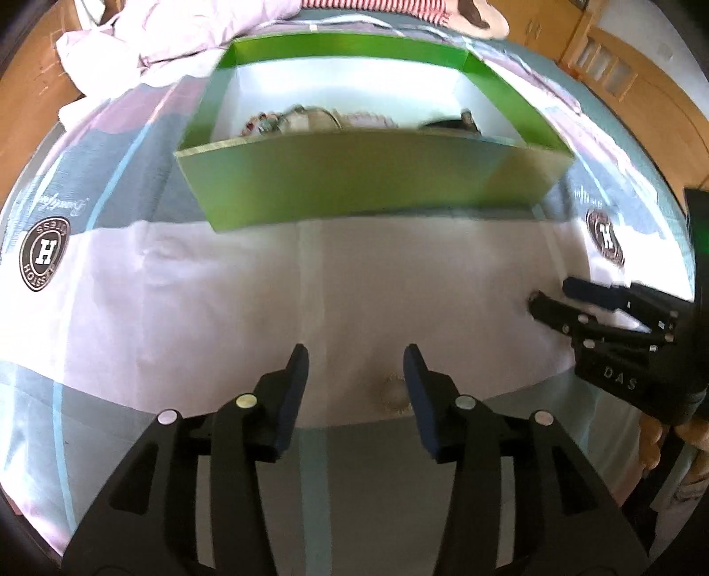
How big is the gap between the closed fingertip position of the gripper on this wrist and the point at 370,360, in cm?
1.9

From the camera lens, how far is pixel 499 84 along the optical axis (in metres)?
0.202

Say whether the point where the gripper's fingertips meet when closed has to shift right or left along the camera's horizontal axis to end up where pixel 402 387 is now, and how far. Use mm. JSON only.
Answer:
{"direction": "right", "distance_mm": 26}

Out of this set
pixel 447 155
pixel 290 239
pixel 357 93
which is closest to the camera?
pixel 447 155

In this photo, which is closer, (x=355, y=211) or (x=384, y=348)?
(x=384, y=348)

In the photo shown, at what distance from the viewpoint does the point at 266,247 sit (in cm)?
16.5

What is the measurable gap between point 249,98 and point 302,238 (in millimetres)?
202

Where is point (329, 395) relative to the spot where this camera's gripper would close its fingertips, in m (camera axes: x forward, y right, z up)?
(0.005, -0.013, -0.025)

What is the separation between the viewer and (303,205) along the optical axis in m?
0.163

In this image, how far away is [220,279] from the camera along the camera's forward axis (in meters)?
0.152

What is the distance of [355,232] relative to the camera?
177 mm

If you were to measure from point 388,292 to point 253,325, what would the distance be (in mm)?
81

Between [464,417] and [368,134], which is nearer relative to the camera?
[464,417]

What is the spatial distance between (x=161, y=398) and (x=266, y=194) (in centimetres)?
13.6

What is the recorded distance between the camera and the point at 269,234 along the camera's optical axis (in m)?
0.169

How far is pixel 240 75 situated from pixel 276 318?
26.2 centimetres

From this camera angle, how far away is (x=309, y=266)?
16.3 cm

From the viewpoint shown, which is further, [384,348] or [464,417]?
[384,348]

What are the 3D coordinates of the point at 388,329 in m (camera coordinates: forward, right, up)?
(0.153, 0.019, -0.028)

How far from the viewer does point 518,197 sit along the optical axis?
0.193 m

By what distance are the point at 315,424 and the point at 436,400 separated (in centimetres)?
7.6

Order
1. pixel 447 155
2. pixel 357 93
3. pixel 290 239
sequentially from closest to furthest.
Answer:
pixel 447 155 < pixel 290 239 < pixel 357 93

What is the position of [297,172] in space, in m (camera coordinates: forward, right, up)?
(0.134, -0.030, 0.058)

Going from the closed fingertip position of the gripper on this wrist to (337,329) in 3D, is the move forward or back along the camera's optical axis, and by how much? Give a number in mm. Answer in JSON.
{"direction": "forward", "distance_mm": 19}

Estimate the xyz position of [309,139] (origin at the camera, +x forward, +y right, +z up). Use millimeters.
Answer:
(116, -21, 67)

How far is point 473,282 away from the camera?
0.567ft

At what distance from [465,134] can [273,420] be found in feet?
0.529
